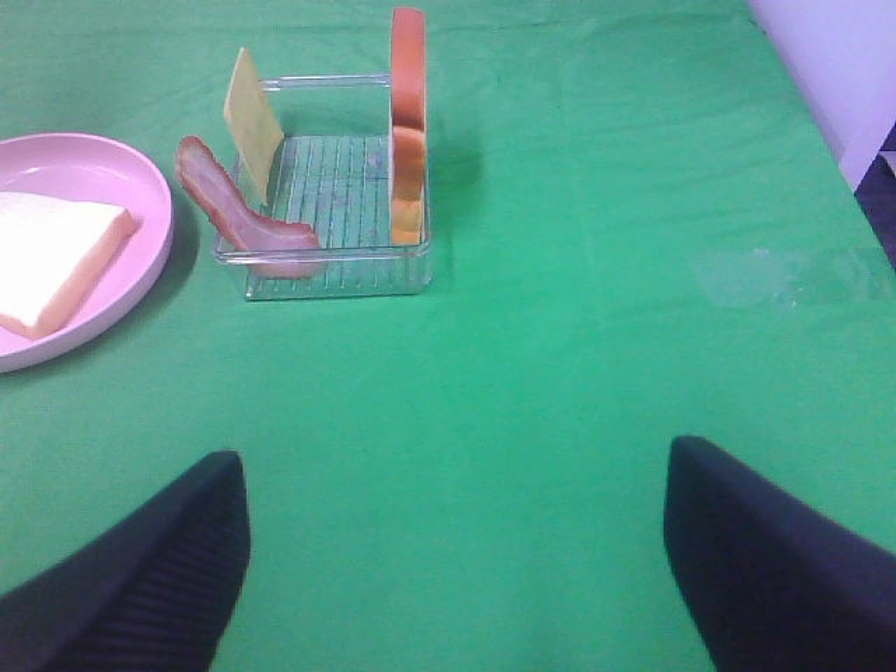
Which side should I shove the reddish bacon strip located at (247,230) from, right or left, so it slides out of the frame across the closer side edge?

Right

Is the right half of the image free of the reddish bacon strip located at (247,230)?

Yes

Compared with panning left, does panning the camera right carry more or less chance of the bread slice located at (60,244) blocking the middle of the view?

Less

